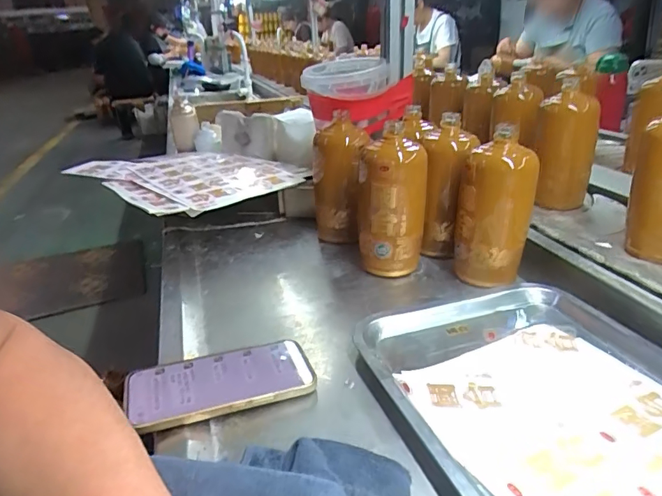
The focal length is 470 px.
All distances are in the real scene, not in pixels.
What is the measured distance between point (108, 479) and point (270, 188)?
543mm

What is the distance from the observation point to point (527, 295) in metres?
0.553

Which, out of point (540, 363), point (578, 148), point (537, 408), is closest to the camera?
point (537, 408)

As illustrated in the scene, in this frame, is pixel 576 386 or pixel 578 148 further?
pixel 578 148

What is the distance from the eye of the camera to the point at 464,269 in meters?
0.597

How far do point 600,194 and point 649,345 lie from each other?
0.397 metres

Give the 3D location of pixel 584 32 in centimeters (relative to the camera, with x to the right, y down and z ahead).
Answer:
(123.0, -104.5, 230.2)

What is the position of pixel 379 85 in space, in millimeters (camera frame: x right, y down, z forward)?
(78, -262, 762)

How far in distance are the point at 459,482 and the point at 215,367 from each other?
229 mm

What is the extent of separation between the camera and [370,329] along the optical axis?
1.595 ft

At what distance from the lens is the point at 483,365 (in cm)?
44.6

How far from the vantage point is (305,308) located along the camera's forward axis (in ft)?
1.815

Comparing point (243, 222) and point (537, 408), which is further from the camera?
point (243, 222)

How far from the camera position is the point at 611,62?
1256mm

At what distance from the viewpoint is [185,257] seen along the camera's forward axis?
68.0 cm

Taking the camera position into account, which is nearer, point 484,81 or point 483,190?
point 483,190

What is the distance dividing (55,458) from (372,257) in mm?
421

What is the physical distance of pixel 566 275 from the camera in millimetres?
547

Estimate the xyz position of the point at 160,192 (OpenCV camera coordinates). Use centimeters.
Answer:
(-26.0, -8.5, 72.2)

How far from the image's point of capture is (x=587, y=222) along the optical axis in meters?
0.721

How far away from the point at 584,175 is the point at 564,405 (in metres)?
0.499

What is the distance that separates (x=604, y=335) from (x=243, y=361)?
14.55 inches

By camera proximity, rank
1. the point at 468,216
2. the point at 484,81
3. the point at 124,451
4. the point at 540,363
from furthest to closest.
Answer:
the point at 484,81 → the point at 468,216 → the point at 540,363 → the point at 124,451
